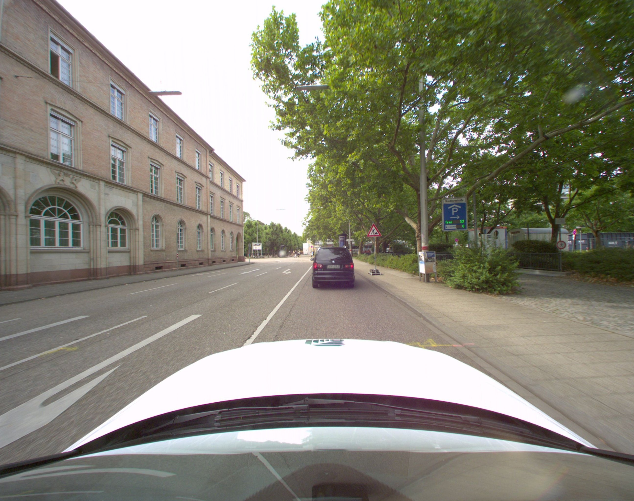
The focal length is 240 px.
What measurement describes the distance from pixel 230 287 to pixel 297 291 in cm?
311

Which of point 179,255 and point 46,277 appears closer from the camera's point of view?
point 46,277

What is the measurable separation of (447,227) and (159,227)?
20758 millimetres

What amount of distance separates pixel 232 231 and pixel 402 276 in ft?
94.3

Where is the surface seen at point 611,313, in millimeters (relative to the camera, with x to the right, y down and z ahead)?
(6002, 1324, 4911)

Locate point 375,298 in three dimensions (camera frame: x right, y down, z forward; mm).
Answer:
(1711, 1552, 7572)

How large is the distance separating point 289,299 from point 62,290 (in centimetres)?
1032

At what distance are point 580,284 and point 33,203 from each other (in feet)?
76.0

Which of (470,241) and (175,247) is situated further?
(175,247)

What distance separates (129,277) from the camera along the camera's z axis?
15.0m

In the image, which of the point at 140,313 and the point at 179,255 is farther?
the point at 179,255

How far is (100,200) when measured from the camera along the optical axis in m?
13.9

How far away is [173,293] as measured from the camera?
339 inches

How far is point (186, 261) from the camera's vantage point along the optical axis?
73.6 ft

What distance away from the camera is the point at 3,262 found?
9877 mm

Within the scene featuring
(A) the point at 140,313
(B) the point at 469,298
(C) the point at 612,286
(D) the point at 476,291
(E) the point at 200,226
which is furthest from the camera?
(E) the point at 200,226

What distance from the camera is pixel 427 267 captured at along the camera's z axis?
9.67 m

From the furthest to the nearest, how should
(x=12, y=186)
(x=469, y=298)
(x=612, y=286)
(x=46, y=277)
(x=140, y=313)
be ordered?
1. (x=46, y=277)
2. (x=12, y=186)
3. (x=612, y=286)
4. (x=469, y=298)
5. (x=140, y=313)

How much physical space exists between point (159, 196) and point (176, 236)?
3397mm

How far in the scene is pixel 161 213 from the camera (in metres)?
19.2

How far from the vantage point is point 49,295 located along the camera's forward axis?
913 cm

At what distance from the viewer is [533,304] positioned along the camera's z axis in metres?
5.82

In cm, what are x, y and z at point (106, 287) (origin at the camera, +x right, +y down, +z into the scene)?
(-1024, 181, 1130)
